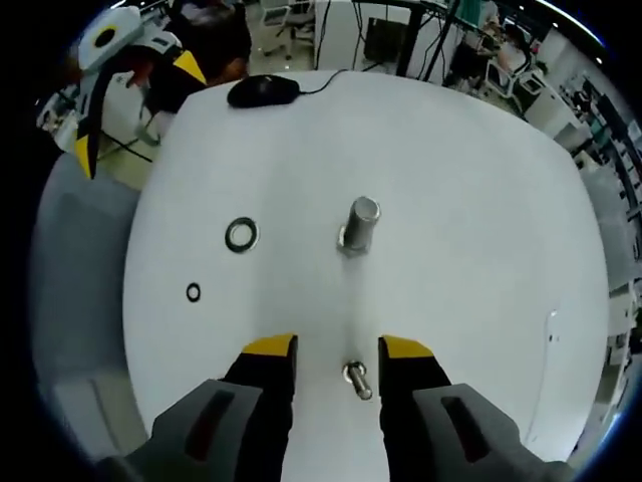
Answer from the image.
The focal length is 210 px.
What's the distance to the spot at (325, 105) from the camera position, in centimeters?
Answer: About 24.5 cm.
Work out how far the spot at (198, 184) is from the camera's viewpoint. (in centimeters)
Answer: 20.5 cm, roughly.
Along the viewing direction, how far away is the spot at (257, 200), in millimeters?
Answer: The depth is 199 mm.
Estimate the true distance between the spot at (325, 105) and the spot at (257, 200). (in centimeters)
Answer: 16.5 cm or so.
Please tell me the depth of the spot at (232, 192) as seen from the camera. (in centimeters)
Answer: Close to 20.2 cm.
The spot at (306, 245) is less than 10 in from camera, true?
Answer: Yep.
